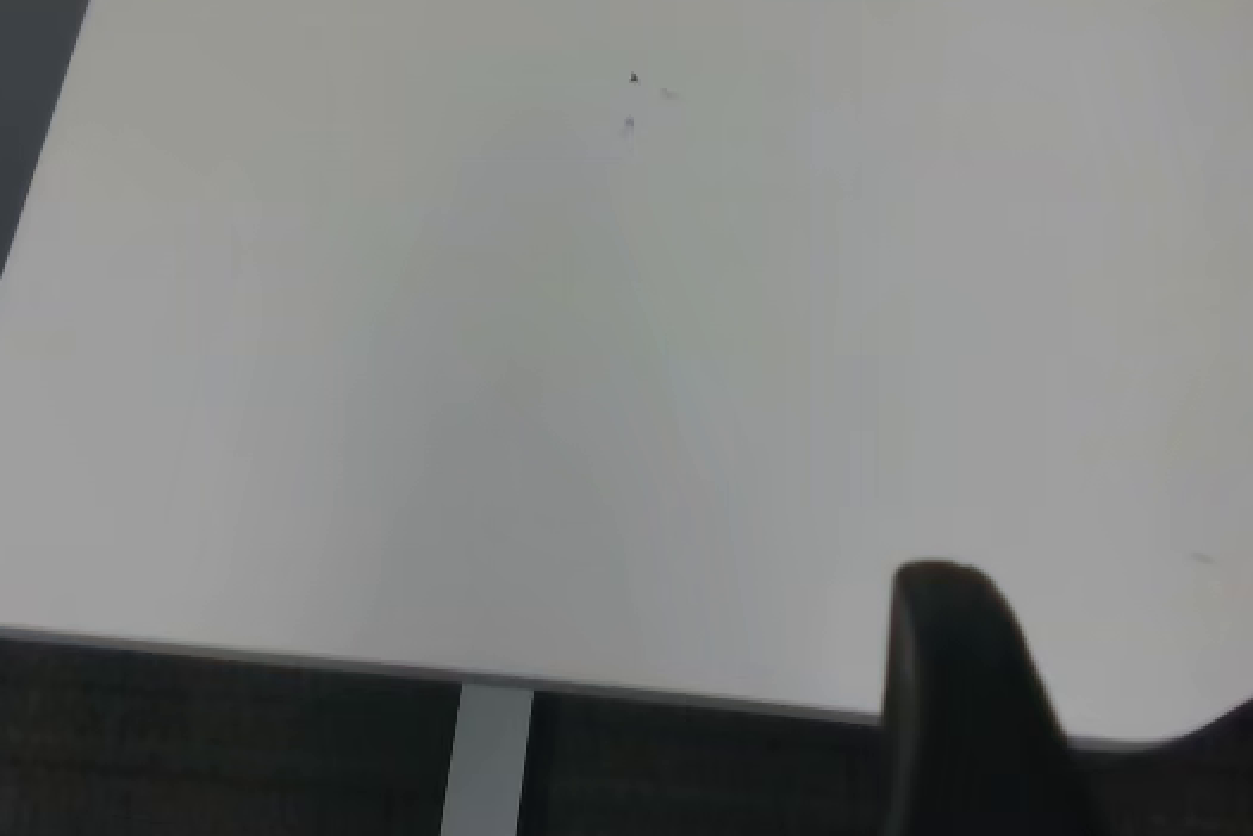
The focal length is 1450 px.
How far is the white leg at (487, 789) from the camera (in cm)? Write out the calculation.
True size ≈ 6.0 cm
Opposite edges: (448, 784), (519, 793)
Size in pixels = sqrt((519 - 448)^2 + (793 - 784)^2) = 72 px
Depth = focal length * true size / size in pixels = 1450 * 6.0 / 72 = 120.8 cm
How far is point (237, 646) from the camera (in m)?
0.474
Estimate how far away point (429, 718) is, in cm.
126.8
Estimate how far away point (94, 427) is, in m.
0.507
